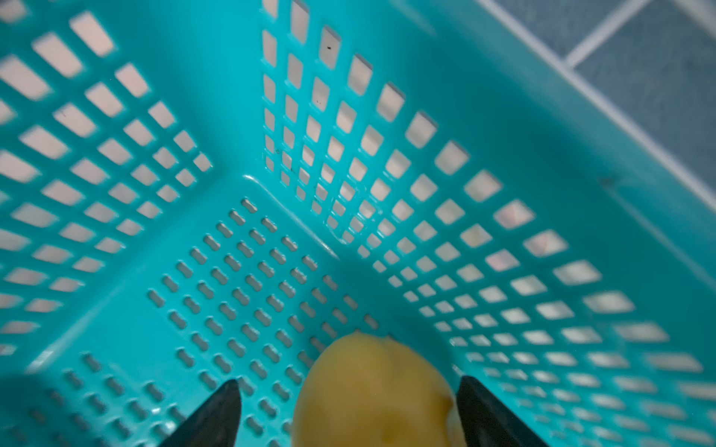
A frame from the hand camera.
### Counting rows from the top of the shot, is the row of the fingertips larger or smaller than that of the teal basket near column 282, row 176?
larger

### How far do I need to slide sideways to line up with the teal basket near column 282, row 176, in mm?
33 left

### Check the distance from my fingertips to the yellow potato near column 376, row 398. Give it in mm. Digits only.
12

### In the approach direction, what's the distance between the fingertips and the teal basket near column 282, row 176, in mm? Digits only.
70

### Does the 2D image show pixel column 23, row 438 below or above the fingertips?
below

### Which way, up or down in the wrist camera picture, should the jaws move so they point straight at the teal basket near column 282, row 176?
up

